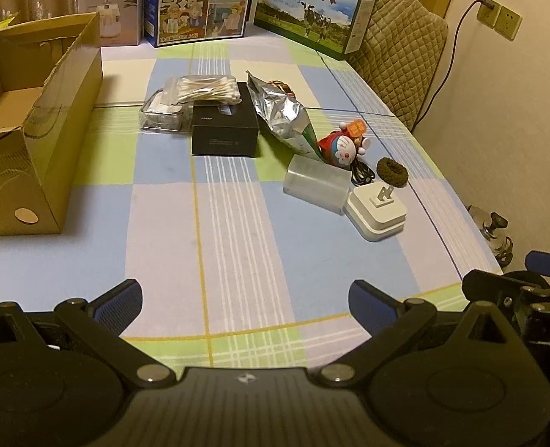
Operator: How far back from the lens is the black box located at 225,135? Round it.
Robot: ~36 centimeters
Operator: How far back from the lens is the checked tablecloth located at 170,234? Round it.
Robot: ~30 centimeters
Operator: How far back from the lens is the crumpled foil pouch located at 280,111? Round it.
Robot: ~40 centimeters
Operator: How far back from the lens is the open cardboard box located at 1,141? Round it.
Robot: ~16 centimeters
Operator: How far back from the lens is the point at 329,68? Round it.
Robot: ~64 centimeters
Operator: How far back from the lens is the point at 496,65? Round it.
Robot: ~70 centimeters
